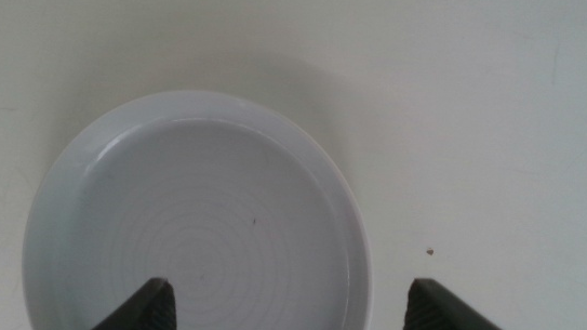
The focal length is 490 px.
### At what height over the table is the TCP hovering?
13.2 cm

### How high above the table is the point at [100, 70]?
0.0 cm

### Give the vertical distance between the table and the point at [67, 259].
1.5 cm

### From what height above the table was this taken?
25.0 cm

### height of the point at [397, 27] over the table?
0.0 cm

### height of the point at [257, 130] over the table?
1.6 cm

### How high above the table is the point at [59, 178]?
2.0 cm

